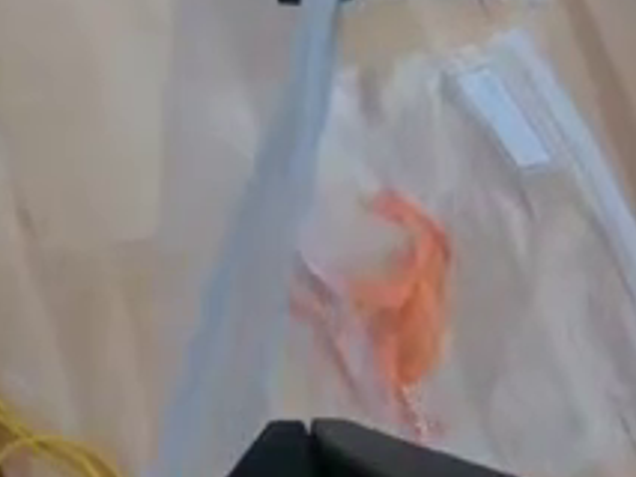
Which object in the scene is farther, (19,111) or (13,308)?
(19,111)

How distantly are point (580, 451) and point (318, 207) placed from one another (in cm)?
12.5

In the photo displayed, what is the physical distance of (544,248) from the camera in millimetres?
370

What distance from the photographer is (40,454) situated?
26.4cm

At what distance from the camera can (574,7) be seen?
42.6 cm

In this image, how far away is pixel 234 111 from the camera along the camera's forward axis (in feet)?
1.100

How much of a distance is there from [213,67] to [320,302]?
91mm

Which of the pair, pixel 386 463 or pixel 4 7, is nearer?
pixel 386 463

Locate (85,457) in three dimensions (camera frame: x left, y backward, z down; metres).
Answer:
(0.067, -0.268, 0.063)

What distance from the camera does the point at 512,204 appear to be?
371mm

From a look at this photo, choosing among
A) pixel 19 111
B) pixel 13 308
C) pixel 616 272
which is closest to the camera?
pixel 13 308

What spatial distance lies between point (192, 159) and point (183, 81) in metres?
0.029

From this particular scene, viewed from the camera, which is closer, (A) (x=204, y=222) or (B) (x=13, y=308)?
(B) (x=13, y=308)

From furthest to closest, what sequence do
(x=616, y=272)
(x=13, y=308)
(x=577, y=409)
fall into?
(x=616, y=272) → (x=577, y=409) → (x=13, y=308)

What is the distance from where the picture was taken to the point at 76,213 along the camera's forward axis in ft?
0.974

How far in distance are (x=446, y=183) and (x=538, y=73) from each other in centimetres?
7.4

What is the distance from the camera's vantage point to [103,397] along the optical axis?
0.913 feet

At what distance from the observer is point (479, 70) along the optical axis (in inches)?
15.31

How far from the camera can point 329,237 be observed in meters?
0.332

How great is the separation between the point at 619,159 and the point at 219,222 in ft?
0.583

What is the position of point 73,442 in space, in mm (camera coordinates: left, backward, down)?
(71, -269, 59)

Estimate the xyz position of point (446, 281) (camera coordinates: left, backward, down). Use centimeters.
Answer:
(-4.4, -34.5, 1.6)

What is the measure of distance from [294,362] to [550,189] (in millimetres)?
134
